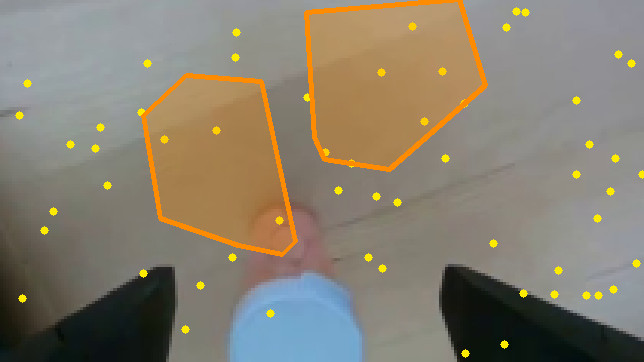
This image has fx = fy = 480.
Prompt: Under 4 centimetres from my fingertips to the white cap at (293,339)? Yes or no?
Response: yes

